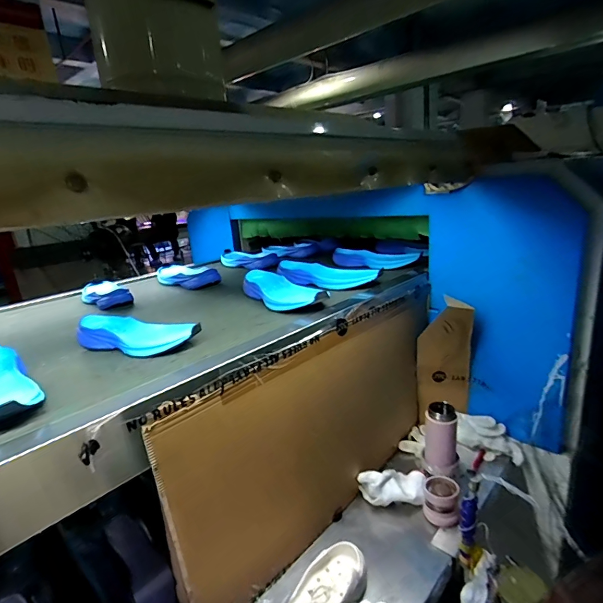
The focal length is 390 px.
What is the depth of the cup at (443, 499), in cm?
78.4
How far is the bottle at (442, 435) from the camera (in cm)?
84.9
